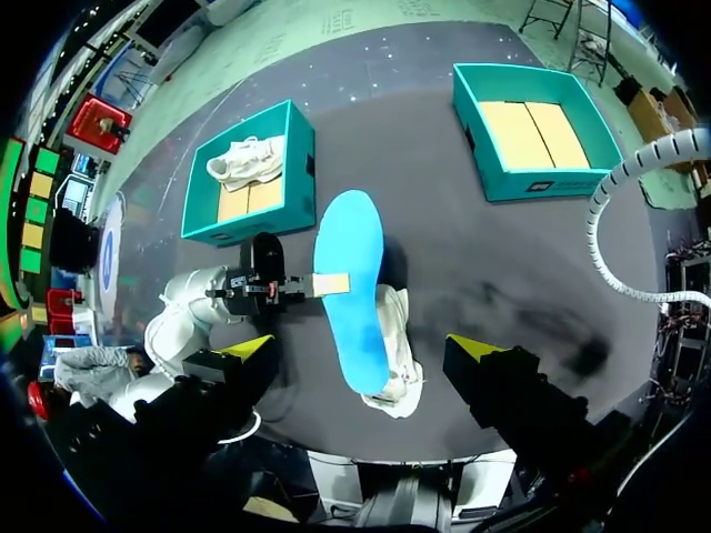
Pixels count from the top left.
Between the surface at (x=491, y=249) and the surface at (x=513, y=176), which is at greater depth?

the surface at (x=491, y=249)

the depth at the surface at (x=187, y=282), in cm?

31.3 cm

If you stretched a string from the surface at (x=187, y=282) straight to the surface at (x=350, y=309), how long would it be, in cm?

28.1 cm

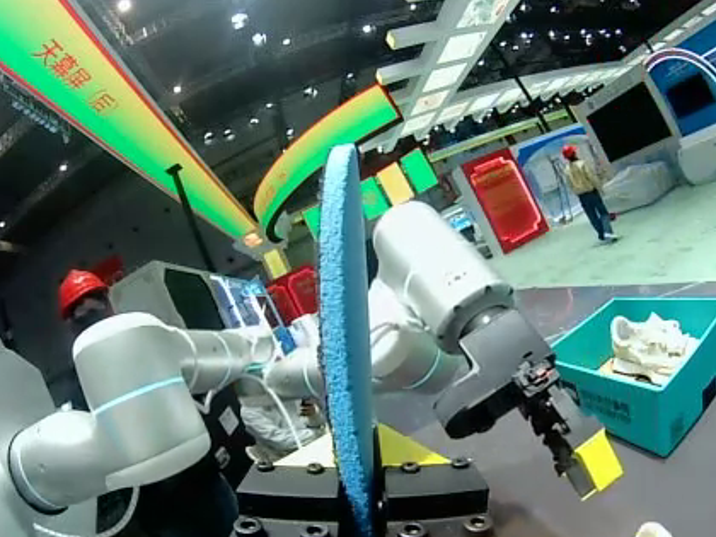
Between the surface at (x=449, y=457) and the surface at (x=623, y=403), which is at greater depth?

the surface at (x=449, y=457)

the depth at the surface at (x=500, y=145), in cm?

866.3 cm

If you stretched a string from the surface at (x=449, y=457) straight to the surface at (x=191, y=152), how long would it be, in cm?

714.1 cm

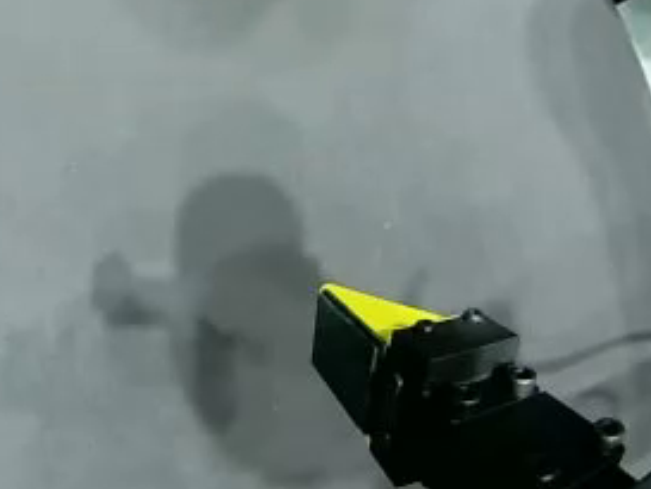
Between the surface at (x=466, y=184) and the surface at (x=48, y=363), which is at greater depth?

the surface at (x=466, y=184)

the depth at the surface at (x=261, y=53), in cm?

29.5 cm

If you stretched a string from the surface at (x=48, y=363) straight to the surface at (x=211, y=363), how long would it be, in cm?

9.5 cm

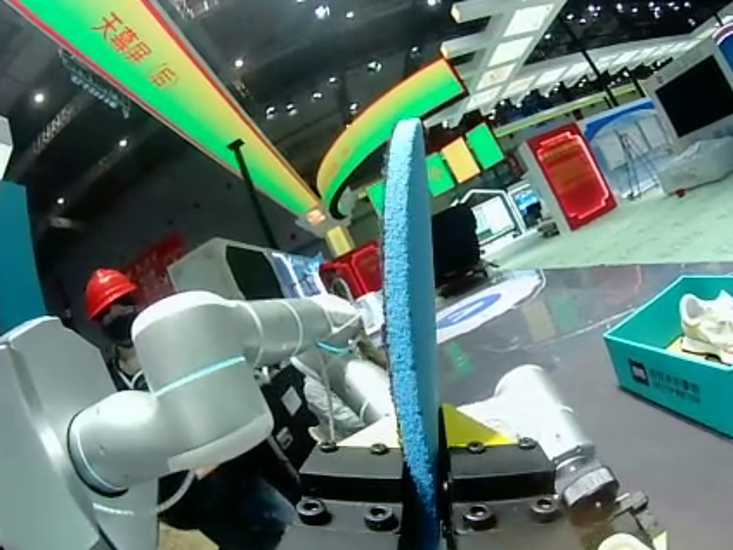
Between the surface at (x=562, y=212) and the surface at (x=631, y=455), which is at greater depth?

the surface at (x=562, y=212)

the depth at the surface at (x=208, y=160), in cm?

752.2 cm

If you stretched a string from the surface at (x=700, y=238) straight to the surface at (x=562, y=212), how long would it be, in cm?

443.9 cm

